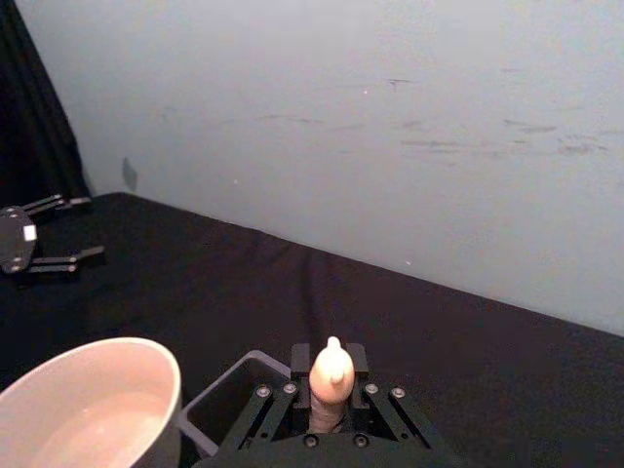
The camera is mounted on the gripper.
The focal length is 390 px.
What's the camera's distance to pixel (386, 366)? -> 34.0 cm
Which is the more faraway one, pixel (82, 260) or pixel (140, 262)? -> pixel (140, 262)
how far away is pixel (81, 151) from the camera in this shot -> 89.4 cm
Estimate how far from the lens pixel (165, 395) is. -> 28.8 cm
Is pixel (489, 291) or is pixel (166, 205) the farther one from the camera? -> pixel (166, 205)
